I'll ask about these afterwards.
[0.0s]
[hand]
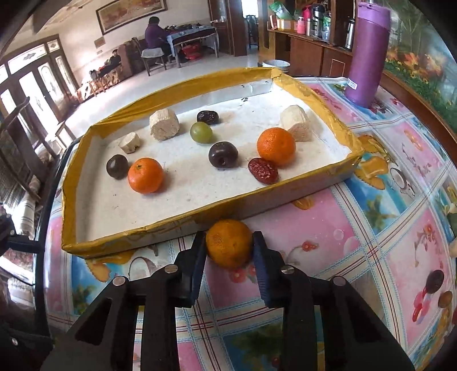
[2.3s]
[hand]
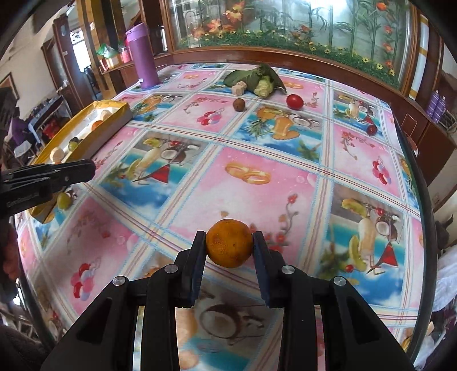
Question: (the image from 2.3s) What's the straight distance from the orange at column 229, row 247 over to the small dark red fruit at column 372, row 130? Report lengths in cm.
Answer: 33.5 cm

